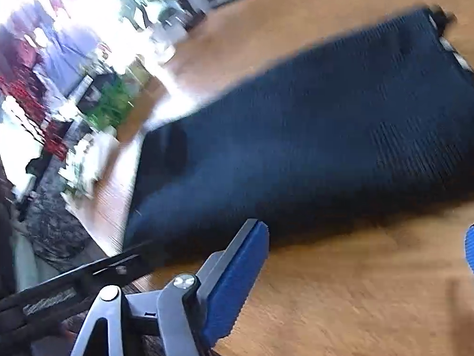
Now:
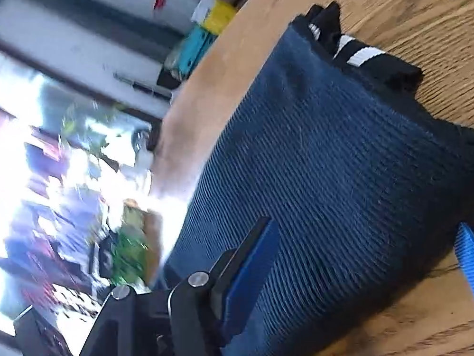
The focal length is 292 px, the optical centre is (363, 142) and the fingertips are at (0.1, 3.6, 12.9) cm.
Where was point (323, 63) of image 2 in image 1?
[434, 47]
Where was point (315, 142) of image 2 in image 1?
[399, 87]
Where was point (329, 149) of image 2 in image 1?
[410, 96]
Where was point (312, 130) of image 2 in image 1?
[401, 79]
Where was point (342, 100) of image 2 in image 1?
[443, 73]
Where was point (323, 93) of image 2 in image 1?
[423, 63]
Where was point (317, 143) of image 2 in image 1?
[401, 87]
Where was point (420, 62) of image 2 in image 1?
out of view
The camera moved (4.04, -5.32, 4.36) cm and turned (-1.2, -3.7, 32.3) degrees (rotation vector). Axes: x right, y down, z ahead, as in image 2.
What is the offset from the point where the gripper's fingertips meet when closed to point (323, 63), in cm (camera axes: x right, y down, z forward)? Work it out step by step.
Match in image 1: (434, 47)
Lens distortion: small
Without the rotation = (434, 47) rotated by (1.2, 3.7, -32.3) degrees = (389, 10)
Shift in x = 389 − 323 = 66 px
Pixels from centre = 389 − 363 = 26 px
Depth = (focal length × move right − pixels from centre × move ahead) / shift = (292 × 4.04 − 26 × 4.36) / 66 = (1179.68 − 113.36) / 66 = 1066.32 / 66 = 16.2 cm
Right of the camera = (x − centre x) × depth / focal length = (323 − 363) × 16.2 / 292 = -2.2 cm
Down from the camera = (y − centre y) × depth / focal length = (63 − 142) × 16.2 / 292 = -4.4 cm
From the fingertips = (right, down, depth) − fingertips = (-2.2, -4.4, 16.2) − (0.1, 3.6, 12.9) = (-2.3, -8.0, 3.3) cm
Between the fingers? no
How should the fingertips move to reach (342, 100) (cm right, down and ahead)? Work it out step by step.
Match in image 1: (443, 73)
Lens distortion: small
Without the rotation = (443, 73) rotated by (1.2, 3.7, -32.3) degrees = (411, 28)
Shift in y = 28 − 100 = -72 px
Pixels from centre = 28 − 142 = -114 px
Depth = (focal length × move down − pixels from centre × move ahead) / shift = (292 × (-5.32) − (-114) × 4.36) / (-72) = (-1553.44 − (-497.04)) / (-72) = -1056.4 / (-72) = 14.7 cm
Right of the camera = (x − centre x) × depth / focal length = (342 − 363) × 14.7 / 292 = -1.1 cm
Down from the camera = (y − centre y) × depth / focal length = (100 − 142) × 14.7 / 292 = -2.1 cm
From the fingertips = (right, down, depth) − fingertips = (-1.1, -2.1, 14.7) − (0.1, 3.6, 12.9) = (-1.2, -5.7, 1.8) cm
Between the fingers? no
